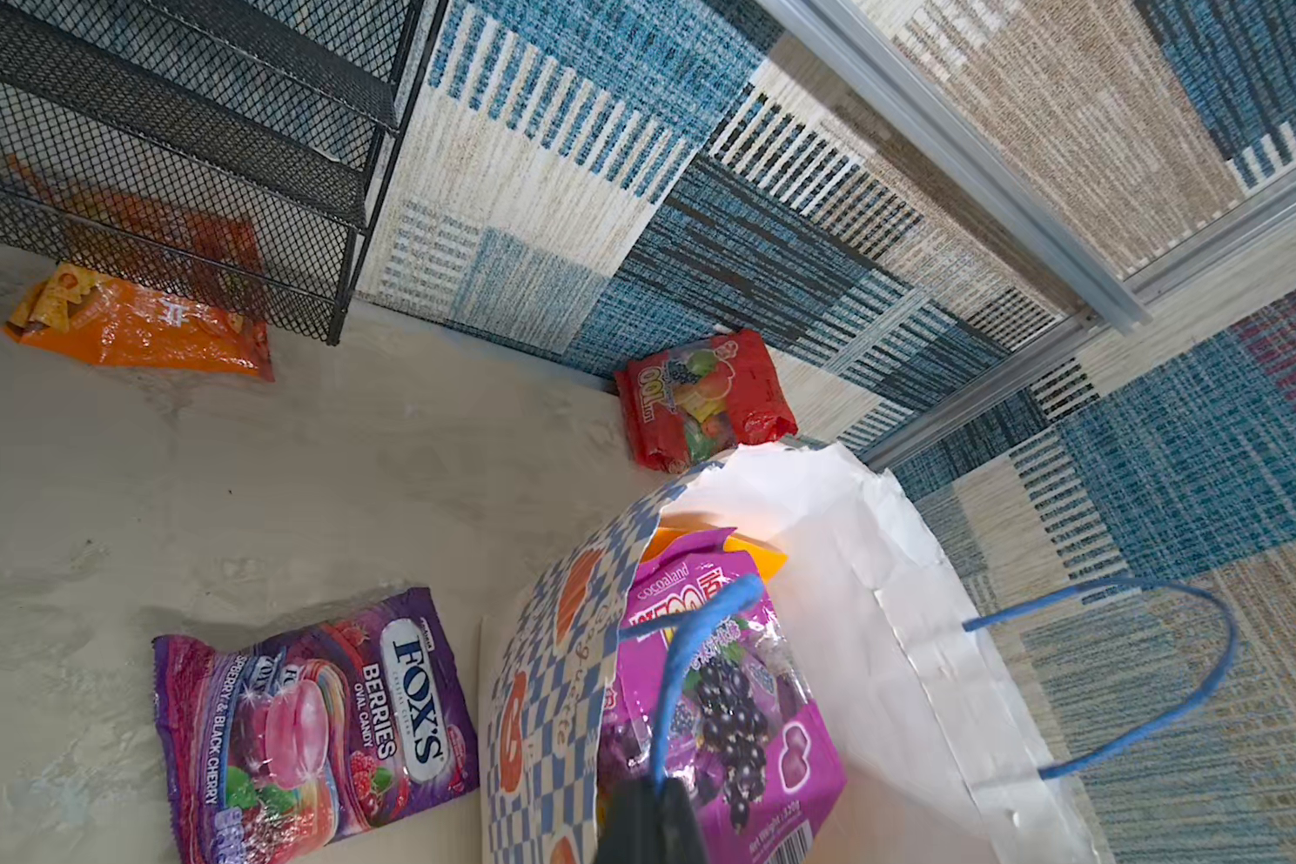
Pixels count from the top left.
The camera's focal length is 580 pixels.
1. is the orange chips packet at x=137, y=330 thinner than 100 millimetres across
Yes
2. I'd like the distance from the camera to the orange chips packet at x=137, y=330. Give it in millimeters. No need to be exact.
Along the camera's viewing axis, the orange chips packet at x=137, y=330 is 393 millimetres out.
